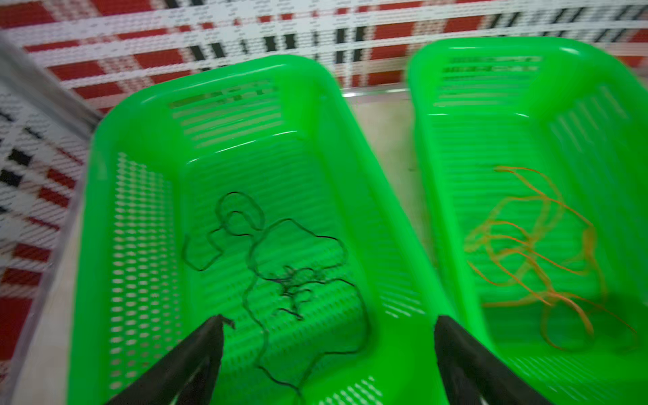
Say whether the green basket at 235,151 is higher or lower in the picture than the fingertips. higher
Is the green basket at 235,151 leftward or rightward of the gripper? left
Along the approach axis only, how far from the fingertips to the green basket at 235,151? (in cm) 27.0
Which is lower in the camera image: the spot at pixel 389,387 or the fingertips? the spot at pixel 389,387
